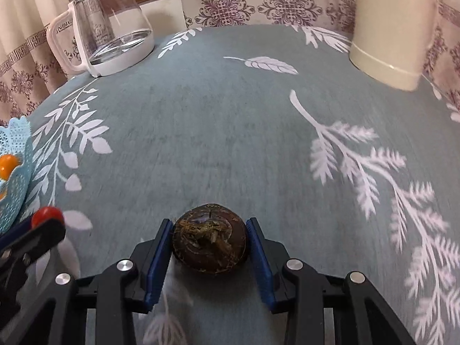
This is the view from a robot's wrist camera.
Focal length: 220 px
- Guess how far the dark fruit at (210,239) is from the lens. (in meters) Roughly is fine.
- 0.10 m
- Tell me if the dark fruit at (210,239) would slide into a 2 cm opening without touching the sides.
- no
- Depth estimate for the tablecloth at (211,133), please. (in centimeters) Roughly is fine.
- 18 cm
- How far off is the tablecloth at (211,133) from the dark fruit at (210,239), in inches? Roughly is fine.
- 4 in
